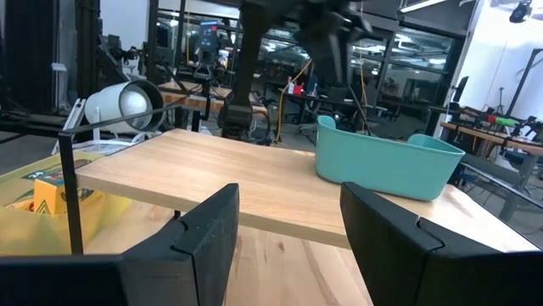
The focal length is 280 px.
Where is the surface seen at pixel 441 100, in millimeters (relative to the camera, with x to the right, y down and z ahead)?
(2683, -802, 4277)

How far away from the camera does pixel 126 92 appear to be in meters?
0.57

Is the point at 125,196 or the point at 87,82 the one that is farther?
the point at 87,82

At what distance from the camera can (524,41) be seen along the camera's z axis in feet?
10.94

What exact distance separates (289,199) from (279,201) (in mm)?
12

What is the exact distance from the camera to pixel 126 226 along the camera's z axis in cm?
40.1

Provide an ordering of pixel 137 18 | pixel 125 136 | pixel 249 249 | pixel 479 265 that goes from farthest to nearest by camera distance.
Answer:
pixel 137 18
pixel 125 136
pixel 249 249
pixel 479 265

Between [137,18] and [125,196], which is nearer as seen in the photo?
[125,196]

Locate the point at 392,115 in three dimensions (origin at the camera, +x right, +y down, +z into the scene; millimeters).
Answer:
(1976, -595, 4428)

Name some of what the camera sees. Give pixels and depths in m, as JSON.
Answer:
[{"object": "teal bin", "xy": [386, 166], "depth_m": 0.294}]

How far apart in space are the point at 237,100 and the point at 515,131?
11.553 ft

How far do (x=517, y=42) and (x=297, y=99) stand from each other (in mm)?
2874

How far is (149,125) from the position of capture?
24.18 inches

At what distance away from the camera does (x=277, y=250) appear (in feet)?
1.34

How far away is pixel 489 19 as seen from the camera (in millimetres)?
3506

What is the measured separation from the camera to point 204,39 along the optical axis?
277.5 cm

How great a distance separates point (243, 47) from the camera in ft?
2.09

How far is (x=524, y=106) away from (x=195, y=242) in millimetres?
4546
